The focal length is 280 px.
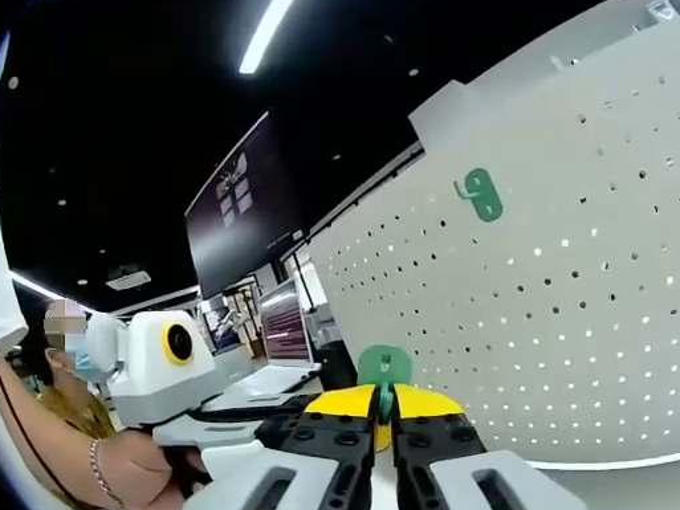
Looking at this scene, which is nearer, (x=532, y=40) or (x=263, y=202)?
(x=263, y=202)

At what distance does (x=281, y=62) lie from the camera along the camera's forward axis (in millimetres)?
2064

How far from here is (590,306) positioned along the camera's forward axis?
146mm

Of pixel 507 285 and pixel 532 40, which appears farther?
pixel 532 40

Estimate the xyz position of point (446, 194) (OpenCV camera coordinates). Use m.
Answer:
(0.095, -0.056, 0.237)

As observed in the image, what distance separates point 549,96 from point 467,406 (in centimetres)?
32.6

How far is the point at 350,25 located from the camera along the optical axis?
179.0cm

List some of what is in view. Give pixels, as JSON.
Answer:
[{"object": "white perforated mounting plate", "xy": [628, 313]}]

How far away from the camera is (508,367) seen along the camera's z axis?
8.58 inches

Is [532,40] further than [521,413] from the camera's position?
Yes

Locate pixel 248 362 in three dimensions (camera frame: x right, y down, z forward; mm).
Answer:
(-1516, 1710, 4139)

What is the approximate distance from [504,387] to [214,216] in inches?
34.97

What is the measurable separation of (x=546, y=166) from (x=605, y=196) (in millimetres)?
51

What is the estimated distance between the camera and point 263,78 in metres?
2.184

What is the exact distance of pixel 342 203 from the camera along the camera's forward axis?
4686 mm

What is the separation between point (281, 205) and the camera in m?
0.635

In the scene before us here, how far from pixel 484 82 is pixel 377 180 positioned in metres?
2.227

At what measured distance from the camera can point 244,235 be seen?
0.744m
